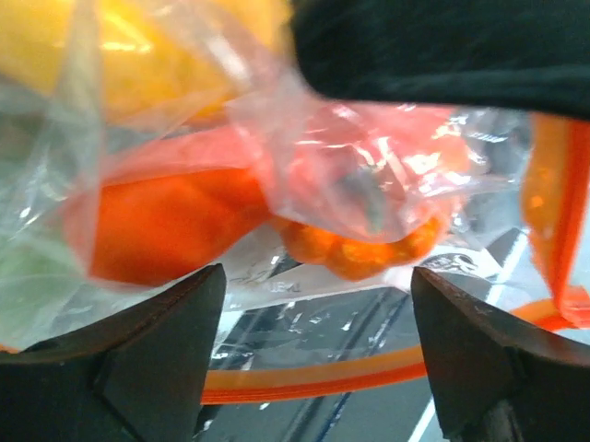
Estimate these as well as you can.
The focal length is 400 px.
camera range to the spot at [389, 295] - 0.219 metres.
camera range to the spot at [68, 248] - 0.143 metres.
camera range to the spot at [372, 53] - 0.045 metres.
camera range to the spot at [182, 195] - 0.132 metres.
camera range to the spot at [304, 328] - 0.199 metres.
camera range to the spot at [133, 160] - 0.131 metres.
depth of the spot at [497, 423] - 0.075 metres.
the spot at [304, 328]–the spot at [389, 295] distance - 0.053 metres.
